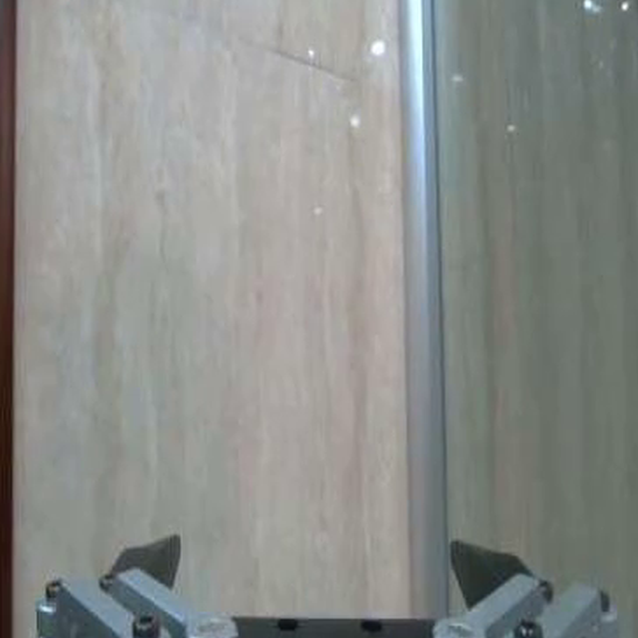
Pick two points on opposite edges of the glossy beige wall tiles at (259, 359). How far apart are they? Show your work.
Actual size ≈ 49.5 cm
Endpoints: (14, 359), (404, 359)
Size in pixels = 404 - 14 = 390 px
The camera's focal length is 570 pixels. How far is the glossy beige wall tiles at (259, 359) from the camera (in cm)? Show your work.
Depth = focal length · actual size / size in pixels = 570 · 49.5 / 390 = 72.3 cm
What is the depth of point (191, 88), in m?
0.668
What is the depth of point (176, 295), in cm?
64.7
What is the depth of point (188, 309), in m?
0.653
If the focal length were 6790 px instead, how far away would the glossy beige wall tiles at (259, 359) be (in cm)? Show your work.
Depth = focal length · actual size / size in pixels = 6790 · 49.5 / 390 = 861.8 cm
